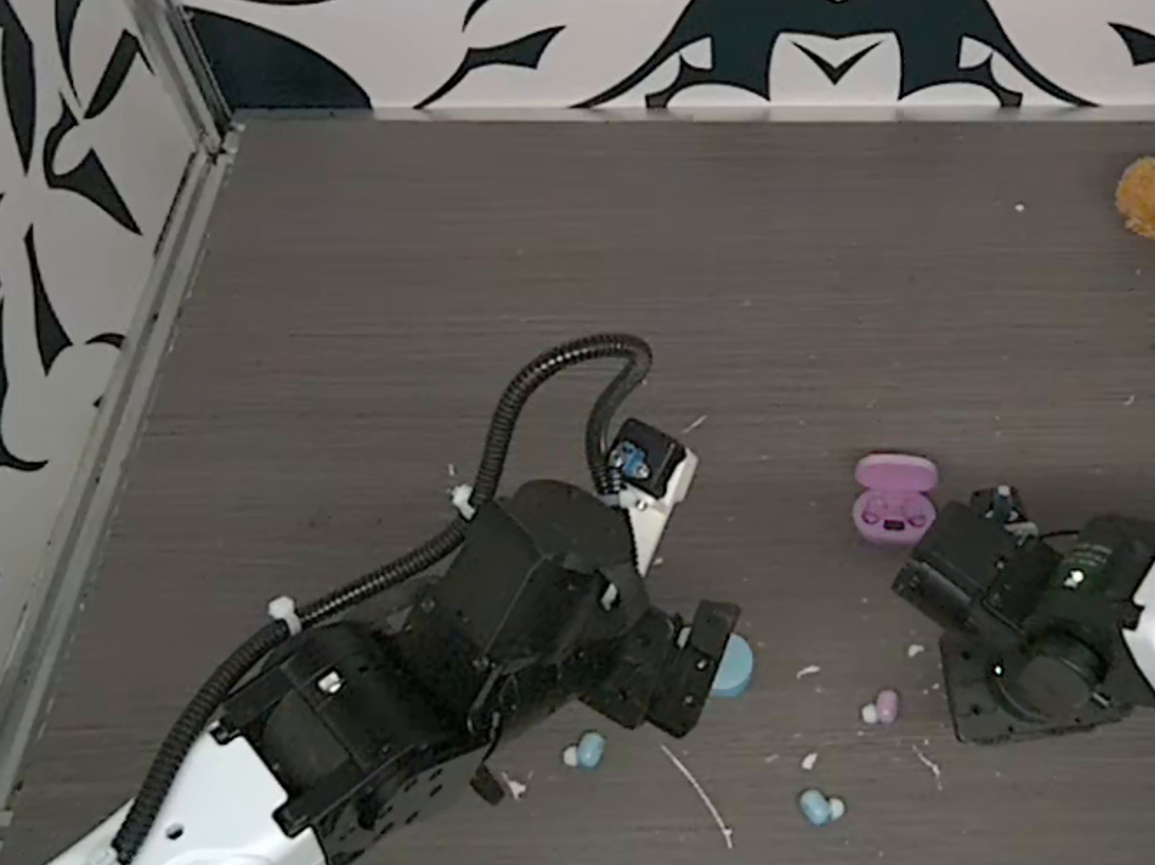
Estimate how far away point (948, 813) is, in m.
0.853
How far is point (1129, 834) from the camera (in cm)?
84.2
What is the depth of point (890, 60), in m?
1.241
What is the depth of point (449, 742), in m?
0.540
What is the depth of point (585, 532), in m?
0.577
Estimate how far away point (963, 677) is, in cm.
78.6
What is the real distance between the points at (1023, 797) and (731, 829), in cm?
18.9
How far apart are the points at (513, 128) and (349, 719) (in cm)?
78.7
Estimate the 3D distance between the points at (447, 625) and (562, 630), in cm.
4.9
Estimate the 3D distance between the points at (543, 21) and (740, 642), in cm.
59.8
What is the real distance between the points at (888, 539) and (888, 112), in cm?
48.5
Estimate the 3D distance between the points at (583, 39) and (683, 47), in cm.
9.2
